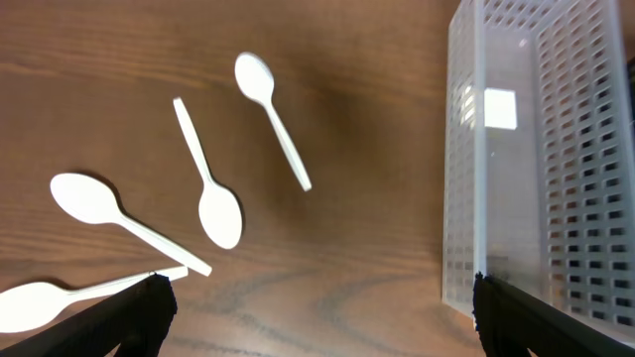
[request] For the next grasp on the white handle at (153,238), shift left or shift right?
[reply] left
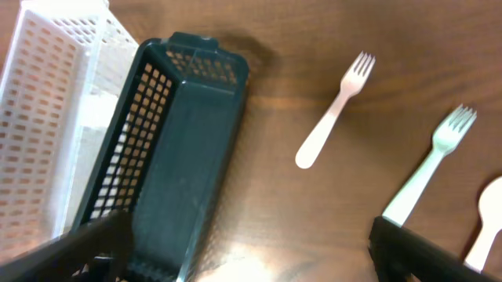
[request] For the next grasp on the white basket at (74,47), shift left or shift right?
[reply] left
